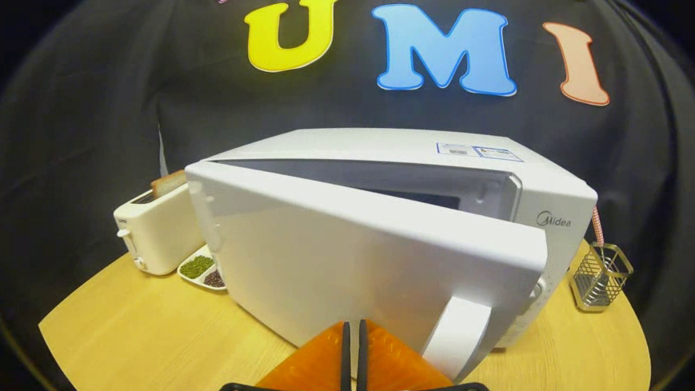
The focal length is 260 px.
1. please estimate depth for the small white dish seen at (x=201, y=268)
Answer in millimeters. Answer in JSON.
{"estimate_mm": 451}
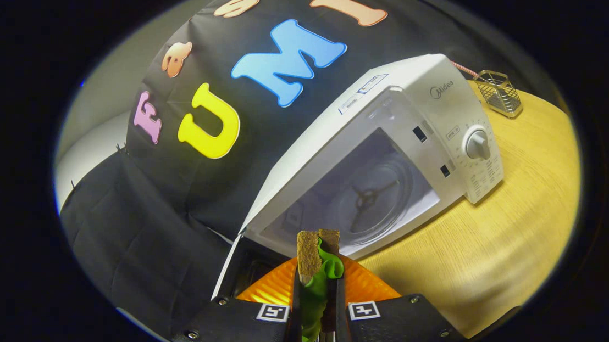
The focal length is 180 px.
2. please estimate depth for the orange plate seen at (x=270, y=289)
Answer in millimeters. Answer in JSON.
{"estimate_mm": 82}
